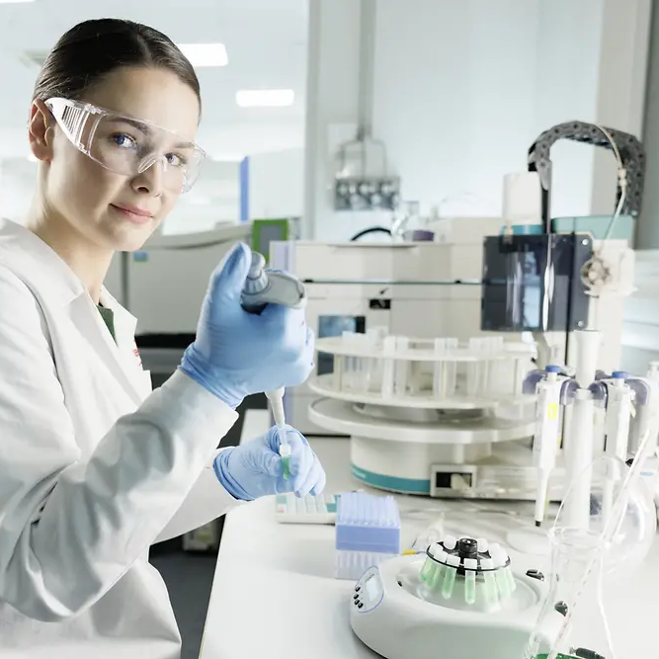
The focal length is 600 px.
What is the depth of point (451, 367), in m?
1.277
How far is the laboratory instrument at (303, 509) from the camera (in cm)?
108.7
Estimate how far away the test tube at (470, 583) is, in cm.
73.1
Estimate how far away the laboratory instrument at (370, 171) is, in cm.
265.8
